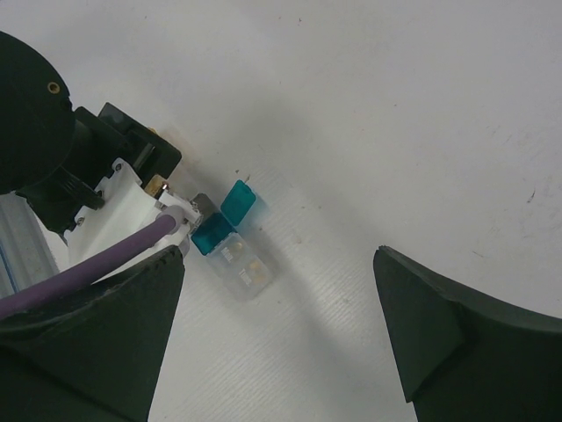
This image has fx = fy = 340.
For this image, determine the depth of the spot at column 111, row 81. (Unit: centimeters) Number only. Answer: 46.6
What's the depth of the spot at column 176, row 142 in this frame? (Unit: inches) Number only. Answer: 15.9
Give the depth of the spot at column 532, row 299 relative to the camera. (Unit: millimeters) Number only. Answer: 268
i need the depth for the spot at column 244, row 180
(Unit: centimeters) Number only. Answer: 36.7
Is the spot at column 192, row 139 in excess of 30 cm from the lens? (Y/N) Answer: Y.
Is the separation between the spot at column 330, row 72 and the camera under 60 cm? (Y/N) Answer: Y.
